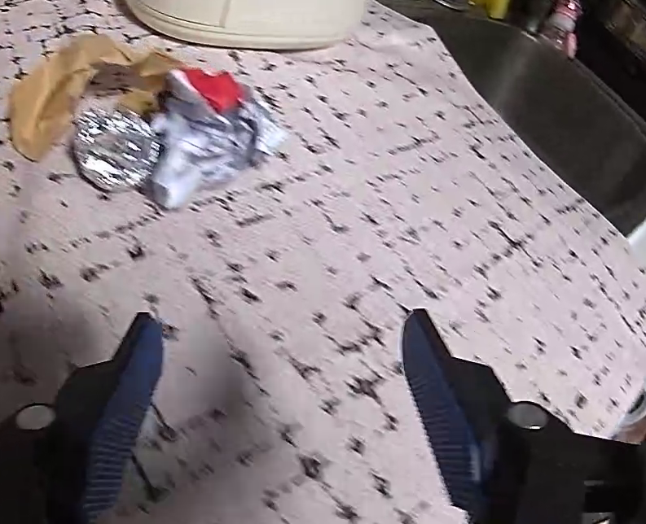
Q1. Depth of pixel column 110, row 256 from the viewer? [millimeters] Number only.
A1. 216

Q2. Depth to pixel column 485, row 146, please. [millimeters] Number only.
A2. 367

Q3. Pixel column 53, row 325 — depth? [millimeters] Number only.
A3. 187

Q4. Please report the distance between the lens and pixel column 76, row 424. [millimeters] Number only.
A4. 74

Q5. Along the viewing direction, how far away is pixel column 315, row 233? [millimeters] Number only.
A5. 266

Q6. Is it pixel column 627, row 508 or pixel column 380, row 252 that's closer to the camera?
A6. pixel column 627, row 508

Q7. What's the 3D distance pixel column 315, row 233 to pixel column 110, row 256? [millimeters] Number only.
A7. 107

